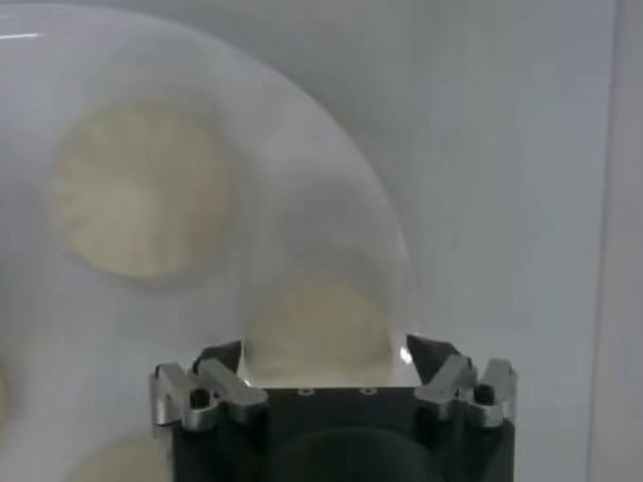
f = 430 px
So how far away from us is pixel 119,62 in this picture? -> about 19.1 centimetres
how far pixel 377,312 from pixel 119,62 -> about 18.5 centimetres
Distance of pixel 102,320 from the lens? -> about 20.3 centimetres
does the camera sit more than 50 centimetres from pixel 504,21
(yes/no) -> no
